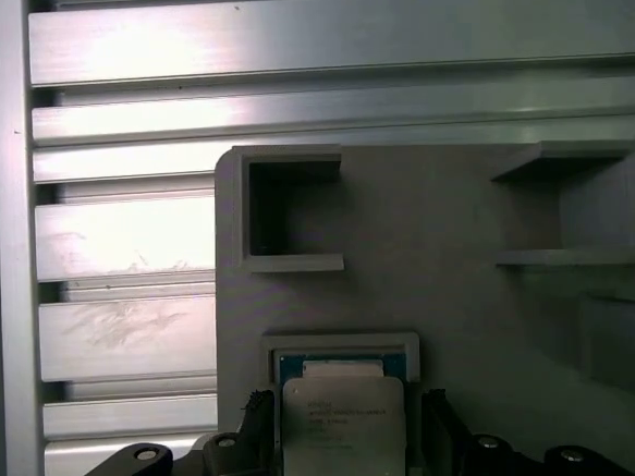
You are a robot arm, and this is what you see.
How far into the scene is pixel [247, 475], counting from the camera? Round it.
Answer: 0.09 meters
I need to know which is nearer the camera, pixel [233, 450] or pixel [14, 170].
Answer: pixel [233, 450]
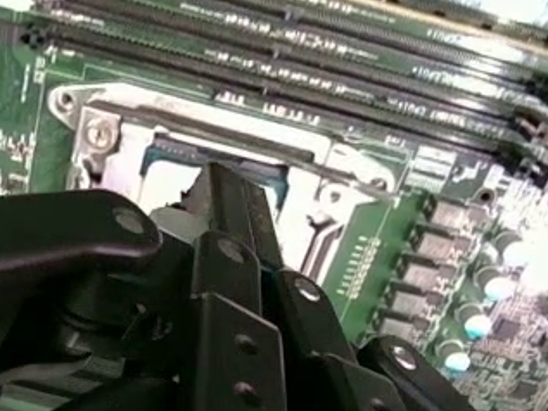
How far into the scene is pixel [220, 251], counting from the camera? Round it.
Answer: 0.12 meters
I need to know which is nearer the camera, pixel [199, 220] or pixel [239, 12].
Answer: pixel [199, 220]
